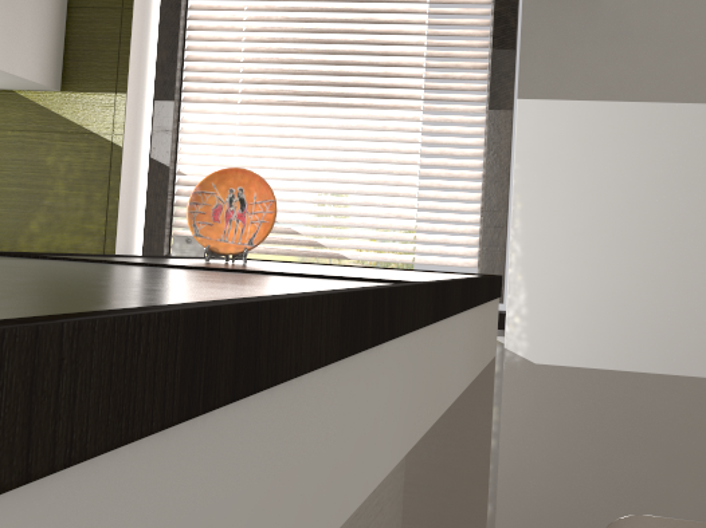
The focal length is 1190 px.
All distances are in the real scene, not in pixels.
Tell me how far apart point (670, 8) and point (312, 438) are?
9.22 feet

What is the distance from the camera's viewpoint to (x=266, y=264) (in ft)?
8.04

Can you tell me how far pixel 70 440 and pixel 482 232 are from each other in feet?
11.0

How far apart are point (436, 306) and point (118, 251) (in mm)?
2420

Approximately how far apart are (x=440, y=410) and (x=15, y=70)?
224cm

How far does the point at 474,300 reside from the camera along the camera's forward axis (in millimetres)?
2154

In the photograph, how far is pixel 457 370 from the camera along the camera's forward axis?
1947mm

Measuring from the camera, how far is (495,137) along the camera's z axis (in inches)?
147

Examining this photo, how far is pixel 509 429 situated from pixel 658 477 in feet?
1.38

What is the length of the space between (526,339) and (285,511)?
107 inches

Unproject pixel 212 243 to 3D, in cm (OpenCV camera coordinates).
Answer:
(-28, -4, 236)

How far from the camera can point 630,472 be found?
340cm

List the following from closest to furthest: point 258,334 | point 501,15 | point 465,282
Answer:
point 258,334
point 465,282
point 501,15

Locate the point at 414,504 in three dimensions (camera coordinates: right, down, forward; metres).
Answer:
(0.15, 0.58, 2.96)

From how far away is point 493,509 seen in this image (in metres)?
3.58

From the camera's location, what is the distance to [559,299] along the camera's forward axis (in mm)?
3431

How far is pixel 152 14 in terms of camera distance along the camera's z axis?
3.96m

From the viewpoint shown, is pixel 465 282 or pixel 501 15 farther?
pixel 501 15

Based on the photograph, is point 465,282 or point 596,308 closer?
point 465,282

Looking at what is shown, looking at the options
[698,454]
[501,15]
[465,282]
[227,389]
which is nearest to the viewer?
[227,389]

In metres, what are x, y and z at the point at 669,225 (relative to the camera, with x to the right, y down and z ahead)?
(0.88, -0.11, 3.38)

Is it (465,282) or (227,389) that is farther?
(465,282)

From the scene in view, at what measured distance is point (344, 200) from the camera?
3.86m
